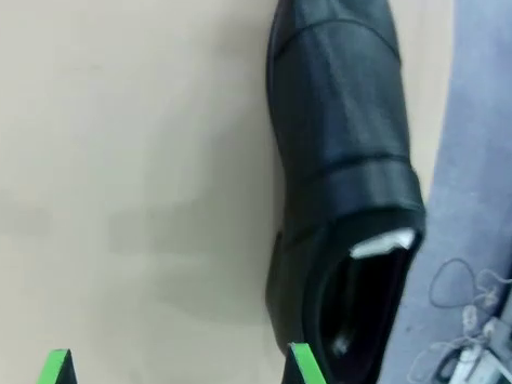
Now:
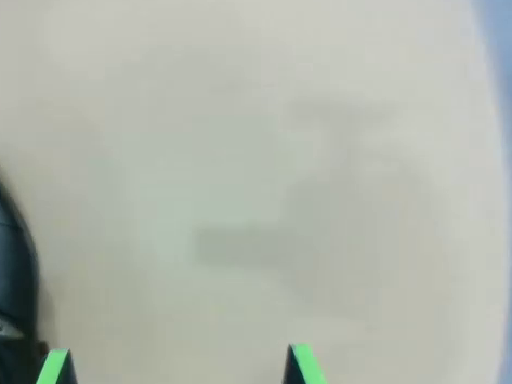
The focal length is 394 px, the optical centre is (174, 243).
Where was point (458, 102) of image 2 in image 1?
hidden
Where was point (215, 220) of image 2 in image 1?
[30, 230]
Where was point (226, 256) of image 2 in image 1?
[39, 273]
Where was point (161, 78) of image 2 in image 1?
out of view
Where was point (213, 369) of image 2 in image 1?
[20, 379]
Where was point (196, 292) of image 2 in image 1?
[2, 303]
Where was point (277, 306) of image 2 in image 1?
[92, 335]
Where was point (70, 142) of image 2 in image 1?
out of view
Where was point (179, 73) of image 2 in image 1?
[19, 33]
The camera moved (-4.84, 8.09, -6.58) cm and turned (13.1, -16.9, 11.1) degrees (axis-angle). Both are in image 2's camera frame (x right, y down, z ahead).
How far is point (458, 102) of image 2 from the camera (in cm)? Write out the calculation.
Match in image 1: hidden, so can't triangulate
Estimated depth ≈ 26.9 cm
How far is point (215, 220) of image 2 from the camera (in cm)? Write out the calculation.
Match in image 1: (30, 230)
Lens distortion: too large to triangulate
Estimated depth ≈ 32.7 cm
